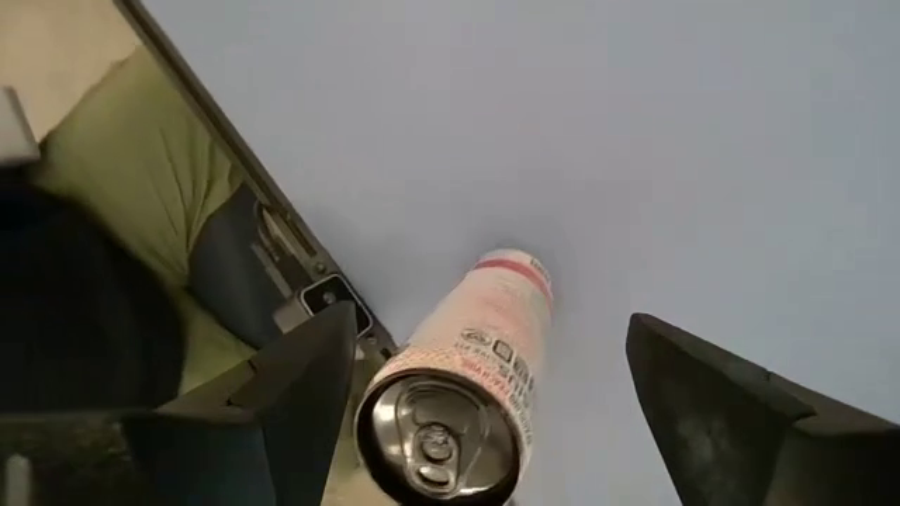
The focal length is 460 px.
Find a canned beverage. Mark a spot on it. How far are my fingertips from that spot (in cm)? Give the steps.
Where the fingertips would meet: pixel (499, 333), depth ≈ 10.9 cm
Canned beverage: pixel (445, 435), depth ≈ 13.4 cm
Ahead = object depth - fingertip depth = 13.4 - 10.9 = 2.5 cm
Right of the fingertips ≈ -1.4 cm
Down from the fingertips ≈ 3.4 cm
Total distance = sqrt(ahead^2 + right^2 + down^2) = sqrt(2.5^2 + (-1.4)^2 + 3.4^2) = 4.4 cm
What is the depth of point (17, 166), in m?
0.52
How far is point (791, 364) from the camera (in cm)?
22.3
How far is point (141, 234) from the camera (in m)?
0.53
